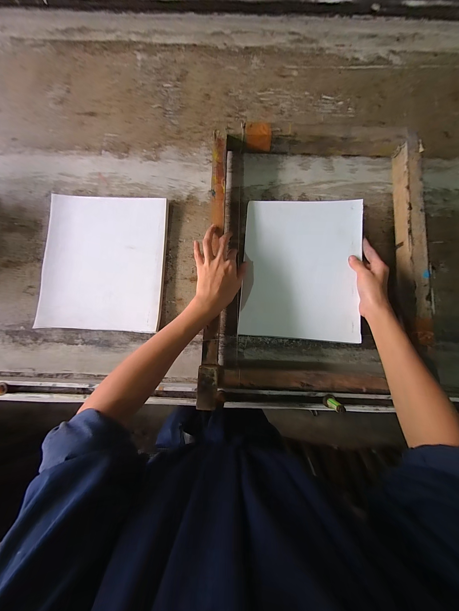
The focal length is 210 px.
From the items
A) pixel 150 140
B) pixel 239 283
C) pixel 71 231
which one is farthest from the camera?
pixel 150 140

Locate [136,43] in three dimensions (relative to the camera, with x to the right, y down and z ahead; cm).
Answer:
(-21.9, -61.7, 49.8)

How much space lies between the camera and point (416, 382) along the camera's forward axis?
286 mm

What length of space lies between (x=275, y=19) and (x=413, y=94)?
373 millimetres

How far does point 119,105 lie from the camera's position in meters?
0.474

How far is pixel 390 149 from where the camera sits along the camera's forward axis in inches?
17.15

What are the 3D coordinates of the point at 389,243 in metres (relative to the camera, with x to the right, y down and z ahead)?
(0.326, -0.124, 0.429)

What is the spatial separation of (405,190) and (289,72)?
0.383 m

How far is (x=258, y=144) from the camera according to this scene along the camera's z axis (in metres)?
0.435

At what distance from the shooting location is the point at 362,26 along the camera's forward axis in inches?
19.87

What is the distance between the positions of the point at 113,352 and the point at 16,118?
0.573 meters

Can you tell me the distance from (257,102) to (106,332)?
60.2 cm

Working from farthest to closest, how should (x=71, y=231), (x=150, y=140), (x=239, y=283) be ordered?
1. (x=150, y=140)
2. (x=71, y=231)
3. (x=239, y=283)

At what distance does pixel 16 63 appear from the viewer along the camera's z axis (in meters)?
0.492

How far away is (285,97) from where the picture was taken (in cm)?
47.9

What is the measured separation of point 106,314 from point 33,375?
0.179m

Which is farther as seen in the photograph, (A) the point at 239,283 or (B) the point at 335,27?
(B) the point at 335,27

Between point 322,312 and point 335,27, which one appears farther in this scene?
point 335,27

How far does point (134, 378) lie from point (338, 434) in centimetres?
127.0

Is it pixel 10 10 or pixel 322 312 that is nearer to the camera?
pixel 322 312

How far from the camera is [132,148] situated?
464 mm

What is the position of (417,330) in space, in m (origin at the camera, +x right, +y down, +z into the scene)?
(0.325, 0.044, 0.364)

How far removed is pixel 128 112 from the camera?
0.475 metres
